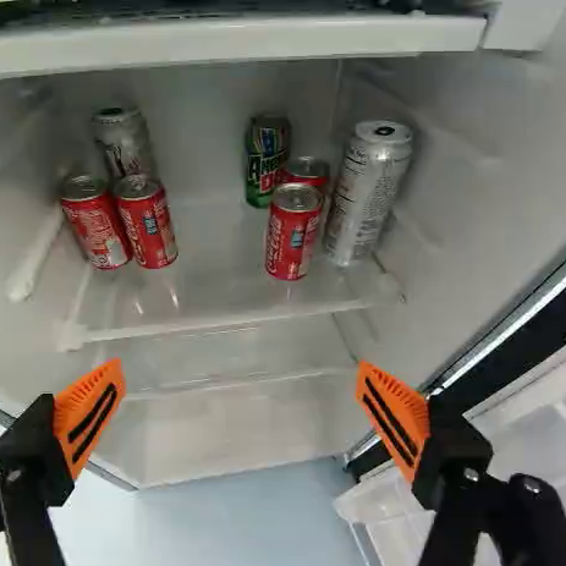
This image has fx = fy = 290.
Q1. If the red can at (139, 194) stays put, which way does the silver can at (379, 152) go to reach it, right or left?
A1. Left.

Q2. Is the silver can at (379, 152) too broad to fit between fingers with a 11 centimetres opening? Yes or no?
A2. No.

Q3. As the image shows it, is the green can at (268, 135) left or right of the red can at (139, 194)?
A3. Right.

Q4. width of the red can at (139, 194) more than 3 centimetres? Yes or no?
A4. Yes.

